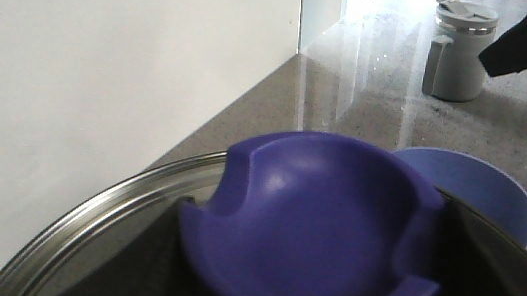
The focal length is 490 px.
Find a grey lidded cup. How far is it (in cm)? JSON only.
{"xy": [458, 49], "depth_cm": 66.7}
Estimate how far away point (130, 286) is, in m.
0.07
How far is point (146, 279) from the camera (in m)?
0.08
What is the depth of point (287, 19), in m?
0.75
